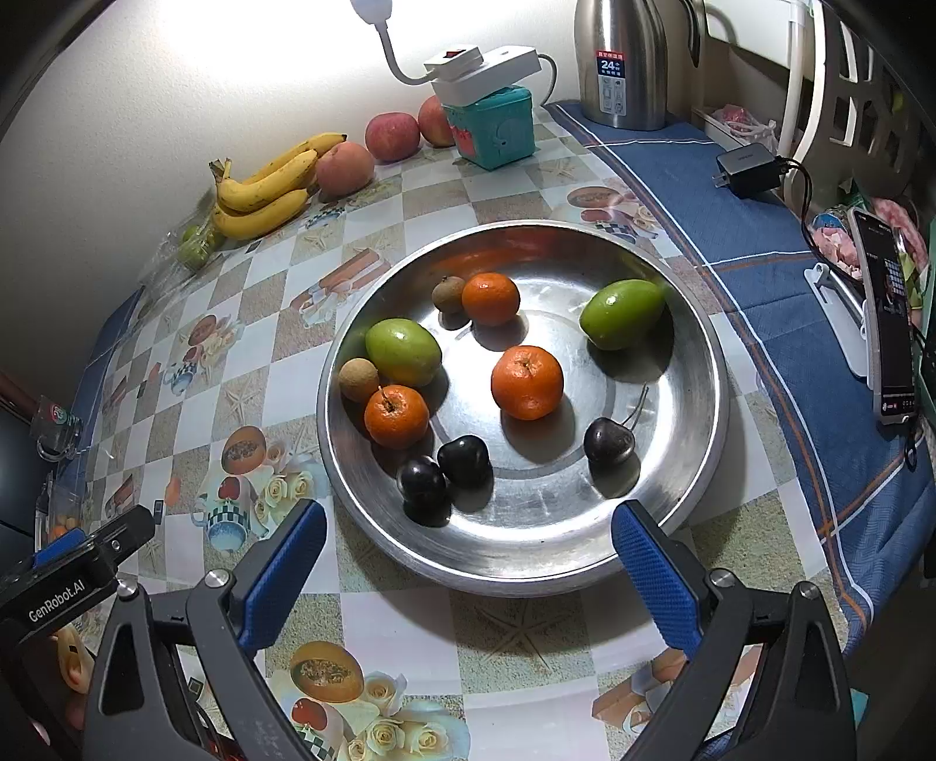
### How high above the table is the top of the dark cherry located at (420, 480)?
It reaches 24 mm.

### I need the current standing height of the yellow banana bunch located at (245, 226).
It stands 52 mm high.

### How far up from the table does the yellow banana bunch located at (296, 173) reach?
I'd say 102 mm.

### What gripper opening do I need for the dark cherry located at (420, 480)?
Just about 24 mm.

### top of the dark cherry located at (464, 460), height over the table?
Its top is 19 mm up.

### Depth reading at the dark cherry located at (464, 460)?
Around 183 mm.

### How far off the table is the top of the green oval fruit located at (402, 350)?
It reaches 33 mm.

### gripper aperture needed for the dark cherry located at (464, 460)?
25 mm wide.

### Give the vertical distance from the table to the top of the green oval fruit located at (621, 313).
Its top is 35 mm up.

